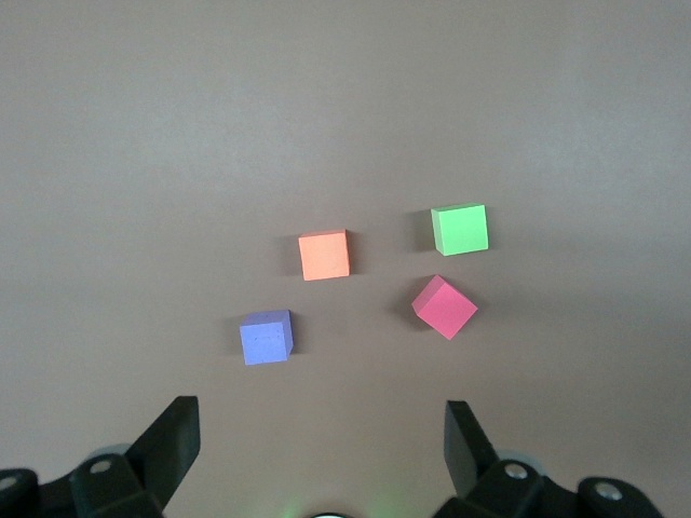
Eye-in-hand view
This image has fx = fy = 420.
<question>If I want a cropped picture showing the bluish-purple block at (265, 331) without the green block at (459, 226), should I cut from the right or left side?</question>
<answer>right</answer>
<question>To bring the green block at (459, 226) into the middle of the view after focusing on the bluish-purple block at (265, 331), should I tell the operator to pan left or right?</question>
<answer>right</answer>
